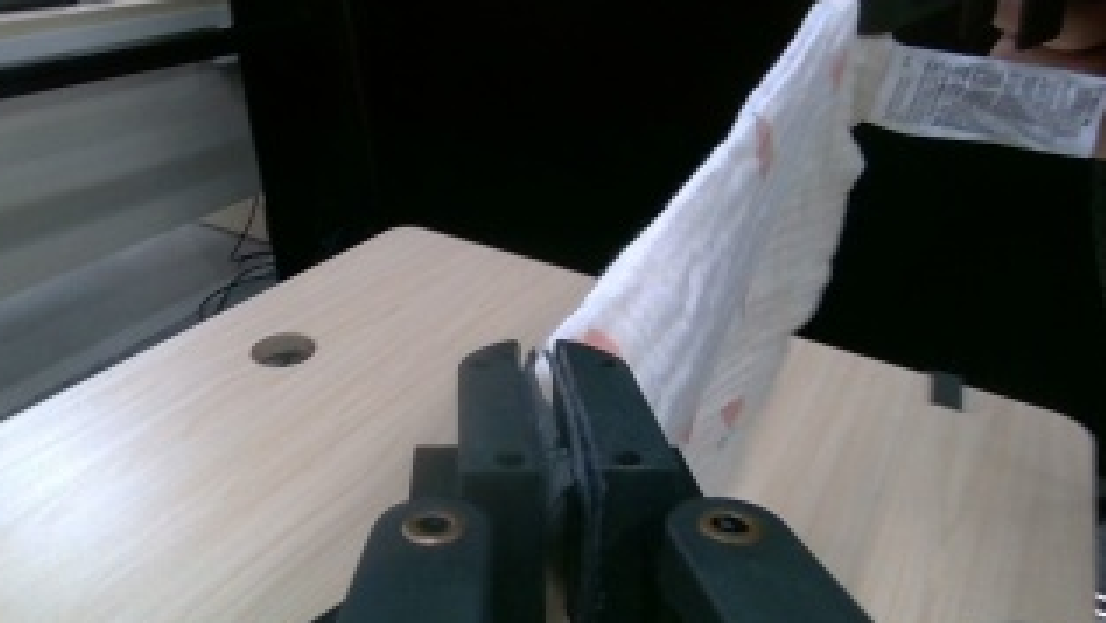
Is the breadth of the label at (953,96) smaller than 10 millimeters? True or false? false
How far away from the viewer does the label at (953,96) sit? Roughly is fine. About 0.27 meters.
